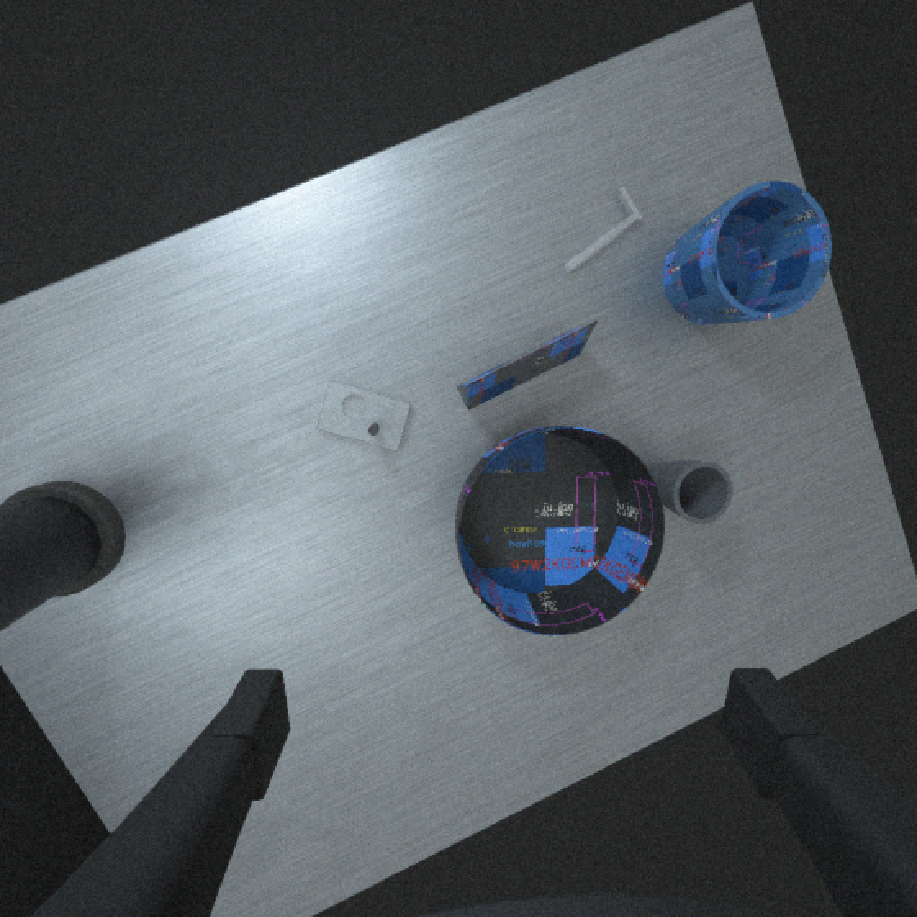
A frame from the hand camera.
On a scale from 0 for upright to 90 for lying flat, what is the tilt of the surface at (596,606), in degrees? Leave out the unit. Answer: 5
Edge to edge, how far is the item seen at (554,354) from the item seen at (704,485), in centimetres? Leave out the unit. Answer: 12.0
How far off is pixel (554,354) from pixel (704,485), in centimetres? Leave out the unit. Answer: 17.2
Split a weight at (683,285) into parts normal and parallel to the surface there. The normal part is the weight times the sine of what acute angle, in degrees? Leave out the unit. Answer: 5
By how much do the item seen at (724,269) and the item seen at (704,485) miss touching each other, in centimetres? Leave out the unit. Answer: 11.3
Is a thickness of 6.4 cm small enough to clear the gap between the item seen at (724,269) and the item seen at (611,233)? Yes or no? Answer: No.
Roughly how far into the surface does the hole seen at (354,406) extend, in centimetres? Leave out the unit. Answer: 0.4
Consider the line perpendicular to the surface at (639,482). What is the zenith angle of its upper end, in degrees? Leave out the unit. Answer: 85
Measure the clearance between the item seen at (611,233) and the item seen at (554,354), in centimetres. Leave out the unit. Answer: 4.8
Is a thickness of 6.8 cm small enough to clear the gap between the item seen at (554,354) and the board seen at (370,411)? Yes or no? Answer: No.
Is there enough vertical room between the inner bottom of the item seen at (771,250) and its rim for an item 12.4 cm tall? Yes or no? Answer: No.
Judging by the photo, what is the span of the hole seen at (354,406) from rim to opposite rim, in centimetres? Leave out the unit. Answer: 2.1
